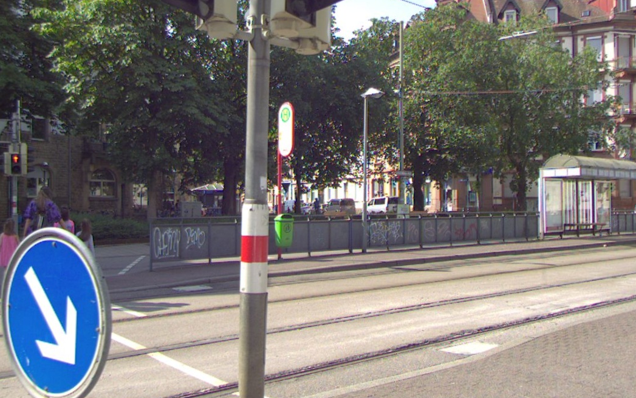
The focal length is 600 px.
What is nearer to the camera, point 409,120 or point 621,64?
point 409,120

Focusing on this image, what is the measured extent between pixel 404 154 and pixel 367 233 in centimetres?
2012

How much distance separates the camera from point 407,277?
11.1 m

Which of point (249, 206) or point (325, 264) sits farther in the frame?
point (325, 264)

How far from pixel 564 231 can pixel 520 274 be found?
13328 millimetres

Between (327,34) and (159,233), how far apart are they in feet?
31.0

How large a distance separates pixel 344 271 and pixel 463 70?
2537cm

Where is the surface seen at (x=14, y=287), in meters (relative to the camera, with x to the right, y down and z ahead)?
(-4.59, 1.29, 8.62)

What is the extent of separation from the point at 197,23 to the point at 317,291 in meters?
6.56

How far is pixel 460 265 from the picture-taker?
13.2 meters

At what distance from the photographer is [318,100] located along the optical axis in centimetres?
2665

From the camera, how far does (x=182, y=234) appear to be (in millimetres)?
12279

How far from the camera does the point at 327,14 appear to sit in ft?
10.2

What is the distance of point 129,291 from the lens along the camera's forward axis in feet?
29.1

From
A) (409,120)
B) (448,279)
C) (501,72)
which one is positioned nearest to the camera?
(448,279)

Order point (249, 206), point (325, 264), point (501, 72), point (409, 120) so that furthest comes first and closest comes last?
point (501, 72), point (409, 120), point (325, 264), point (249, 206)

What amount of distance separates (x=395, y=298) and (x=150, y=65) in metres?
14.6

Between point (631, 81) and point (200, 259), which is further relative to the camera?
point (631, 81)

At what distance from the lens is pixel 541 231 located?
76.7 ft

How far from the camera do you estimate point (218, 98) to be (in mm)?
23229

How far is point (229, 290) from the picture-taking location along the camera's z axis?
9201 mm

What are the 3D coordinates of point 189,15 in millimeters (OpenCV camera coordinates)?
(-627, -858, 2845)

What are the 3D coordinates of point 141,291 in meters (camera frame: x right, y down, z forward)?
(-2.72, 1.36, 8.94)
